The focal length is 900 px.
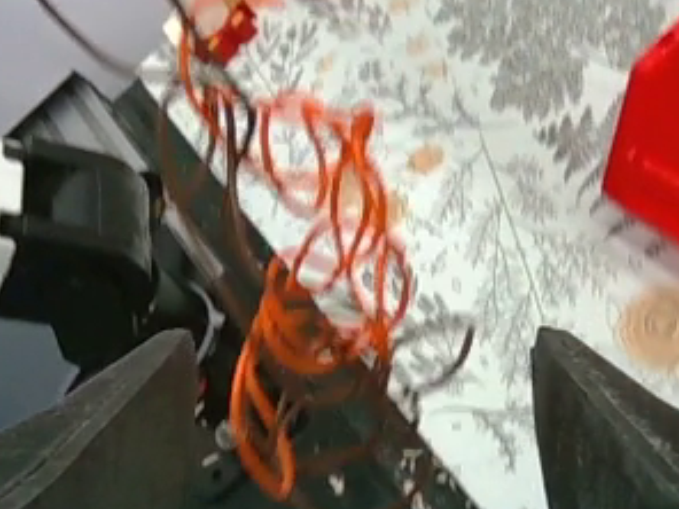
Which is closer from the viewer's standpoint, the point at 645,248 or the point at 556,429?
the point at 556,429

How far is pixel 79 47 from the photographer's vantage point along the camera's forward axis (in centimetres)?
73.1

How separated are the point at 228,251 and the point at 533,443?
24.0 cm

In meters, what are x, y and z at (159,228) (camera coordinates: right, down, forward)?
(-0.117, -0.017, 0.595)

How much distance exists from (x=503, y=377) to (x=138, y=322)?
18.2 cm

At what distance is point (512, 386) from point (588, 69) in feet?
0.610

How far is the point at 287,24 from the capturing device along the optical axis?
645 mm

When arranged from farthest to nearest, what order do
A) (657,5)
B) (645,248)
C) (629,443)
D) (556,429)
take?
(657,5), (645,248), (556,429), (629,443)

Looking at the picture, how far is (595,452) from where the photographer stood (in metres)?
0.110

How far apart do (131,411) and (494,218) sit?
1.218 feet

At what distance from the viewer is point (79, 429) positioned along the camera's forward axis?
0.100 metres

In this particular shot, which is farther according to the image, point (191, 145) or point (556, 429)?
point (191, 145)

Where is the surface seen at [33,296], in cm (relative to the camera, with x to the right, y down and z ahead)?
(-14.2, 2.0, 42.2)

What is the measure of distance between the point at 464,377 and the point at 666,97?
0.157m

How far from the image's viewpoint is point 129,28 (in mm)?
743

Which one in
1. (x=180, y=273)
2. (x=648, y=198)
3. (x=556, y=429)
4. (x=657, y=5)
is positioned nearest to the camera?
(x=556, y=429)

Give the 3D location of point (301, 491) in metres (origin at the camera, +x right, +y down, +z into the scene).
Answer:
(-0.018, 0.116, 0.445)

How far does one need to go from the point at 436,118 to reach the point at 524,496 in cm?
23.1

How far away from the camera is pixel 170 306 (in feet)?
1.568

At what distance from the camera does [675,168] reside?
1.344ft

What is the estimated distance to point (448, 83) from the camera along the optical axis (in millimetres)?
533

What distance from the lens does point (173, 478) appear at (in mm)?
135

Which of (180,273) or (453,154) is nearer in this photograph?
(453,154)
